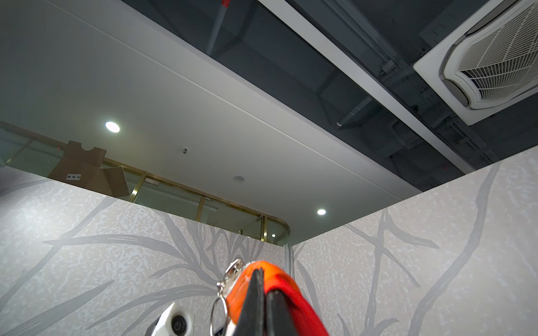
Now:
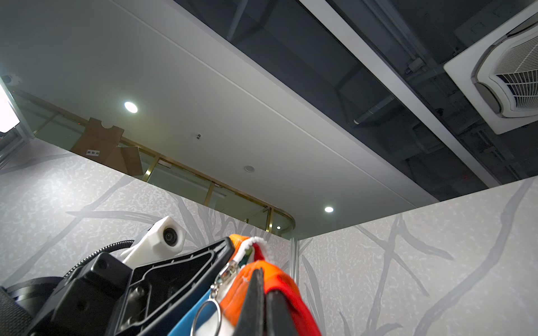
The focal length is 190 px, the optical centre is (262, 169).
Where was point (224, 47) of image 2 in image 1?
[204, 61]
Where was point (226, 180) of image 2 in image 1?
[216, 192]
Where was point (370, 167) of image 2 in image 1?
[356, 167]
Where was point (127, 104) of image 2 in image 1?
[108, 124]
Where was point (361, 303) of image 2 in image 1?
[357, 302]
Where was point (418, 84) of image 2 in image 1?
[393, 84]
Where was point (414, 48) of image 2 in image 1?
[385, 52]
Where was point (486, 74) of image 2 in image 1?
[451, 71]
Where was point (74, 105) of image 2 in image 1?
[52, 129]
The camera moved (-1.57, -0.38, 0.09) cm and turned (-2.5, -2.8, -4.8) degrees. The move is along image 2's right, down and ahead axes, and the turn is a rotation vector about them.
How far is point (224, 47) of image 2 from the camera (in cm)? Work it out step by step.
Match in image 1: (204, 61)
Lens distortion: small, but non-square pixels can throw off triangulation
Depth ≈ 137.5 cm
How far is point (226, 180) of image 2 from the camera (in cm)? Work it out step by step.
Match in image 1: (216, 192)
Lens distortion: small
Without the rotation = (216, 192) rotated by (2.5, 2.8, 4.8) degrees = (224, 180)
Shift in x = 224 - 226 = -2 px, too small to triangulate
Depth ≈ 265.9 cm
